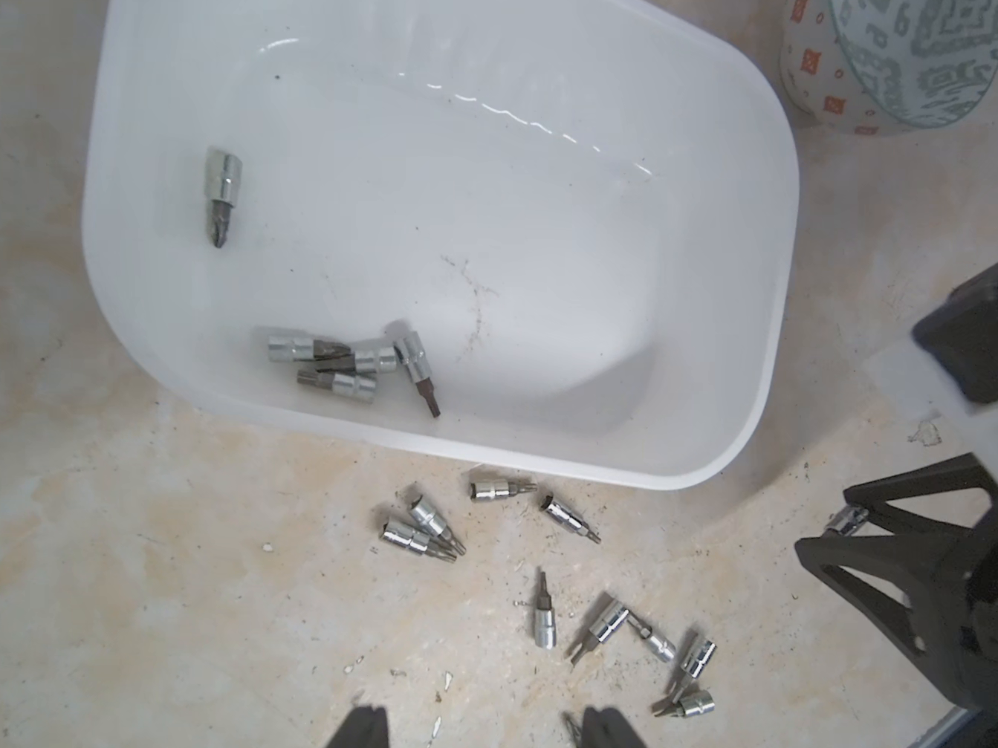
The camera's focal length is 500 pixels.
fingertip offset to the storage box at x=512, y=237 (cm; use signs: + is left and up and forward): (-2.3, 5.7, 18.8)
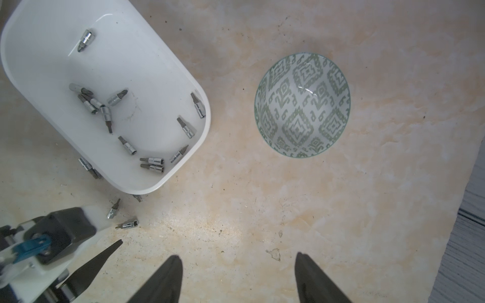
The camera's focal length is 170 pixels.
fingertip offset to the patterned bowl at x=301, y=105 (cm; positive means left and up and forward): (-9.2, 4.2, 20.2)
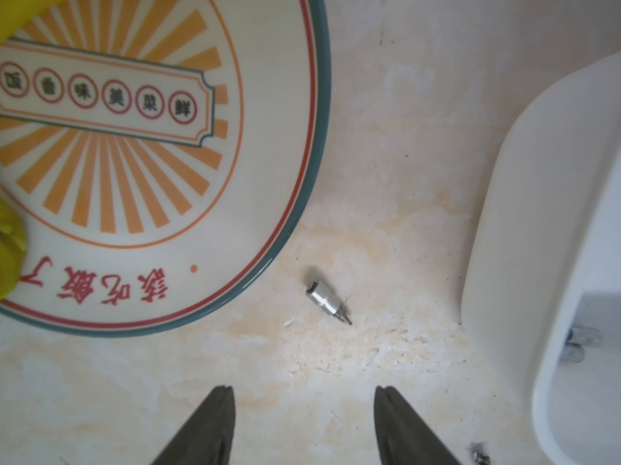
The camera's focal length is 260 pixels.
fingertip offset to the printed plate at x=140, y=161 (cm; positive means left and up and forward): (7.2, 6.4, 6.3)
